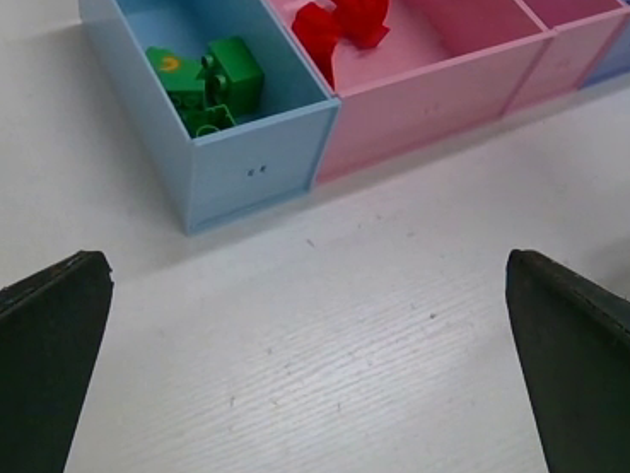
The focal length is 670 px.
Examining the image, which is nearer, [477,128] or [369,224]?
[369,224]

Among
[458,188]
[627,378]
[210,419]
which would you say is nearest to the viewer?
[627,378]

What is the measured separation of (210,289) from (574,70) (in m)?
0.279

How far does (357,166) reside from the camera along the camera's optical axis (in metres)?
0.382

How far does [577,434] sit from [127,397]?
22.4 cm

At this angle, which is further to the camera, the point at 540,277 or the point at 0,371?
the point at 540,277

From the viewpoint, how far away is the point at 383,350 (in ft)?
1.078

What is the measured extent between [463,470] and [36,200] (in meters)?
0.241

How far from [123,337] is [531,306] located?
8.62 inches

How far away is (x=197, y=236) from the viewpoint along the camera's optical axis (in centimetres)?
34.0

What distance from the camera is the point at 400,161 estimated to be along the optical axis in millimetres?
394

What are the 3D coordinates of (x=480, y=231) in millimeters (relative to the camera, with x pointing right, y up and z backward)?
(94, 3, -379)

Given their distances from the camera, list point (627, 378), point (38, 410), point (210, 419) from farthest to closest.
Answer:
point (210, 419) → point (38, 410) → point (627, 378)

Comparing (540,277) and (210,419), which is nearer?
(540,277)

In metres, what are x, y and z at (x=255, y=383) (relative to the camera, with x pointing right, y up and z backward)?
(-0.027, -0.066, -0.307)

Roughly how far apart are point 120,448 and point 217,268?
9.4 cm

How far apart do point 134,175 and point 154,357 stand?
10.2 cm

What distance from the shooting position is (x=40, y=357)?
0.119 metres

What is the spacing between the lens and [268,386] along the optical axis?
0.308 meters

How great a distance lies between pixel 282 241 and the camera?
35.0 centimetres

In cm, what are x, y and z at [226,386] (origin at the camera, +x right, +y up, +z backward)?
(-4.0, -6.7, -30.5)

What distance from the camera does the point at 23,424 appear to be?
4.47 inches

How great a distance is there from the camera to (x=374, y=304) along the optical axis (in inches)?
13.41
